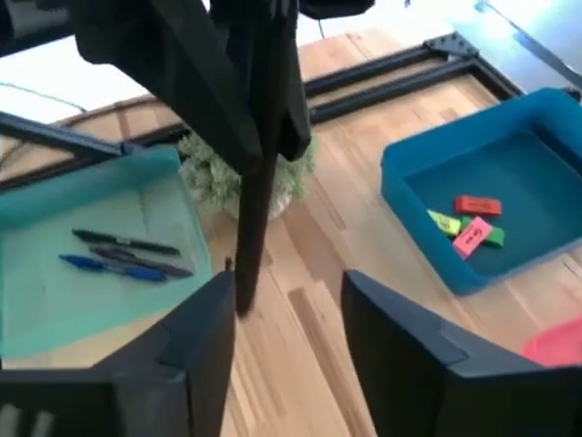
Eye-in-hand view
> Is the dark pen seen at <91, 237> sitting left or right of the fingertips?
Going by the photo, left.
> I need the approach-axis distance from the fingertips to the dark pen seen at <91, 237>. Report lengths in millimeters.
357 mm from the fingertips.
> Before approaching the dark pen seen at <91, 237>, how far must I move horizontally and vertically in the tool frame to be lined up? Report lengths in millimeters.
The gripper should go 219 mm left and 138 mm down.
